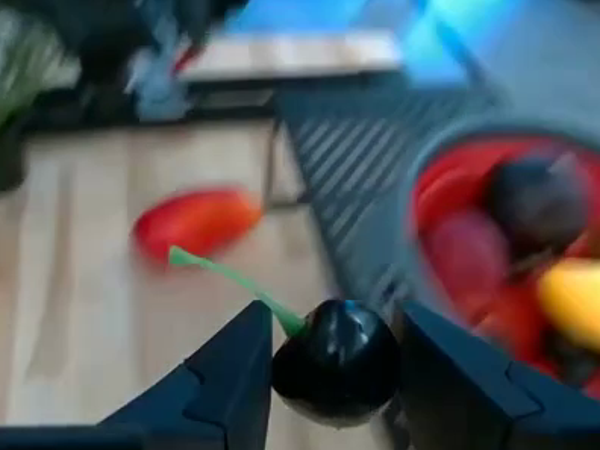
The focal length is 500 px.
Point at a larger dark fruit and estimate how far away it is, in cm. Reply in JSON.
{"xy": [335, 361], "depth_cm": 9.3}
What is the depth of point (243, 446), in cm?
7.1
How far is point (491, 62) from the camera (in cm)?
235.7
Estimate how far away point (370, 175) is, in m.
0.365
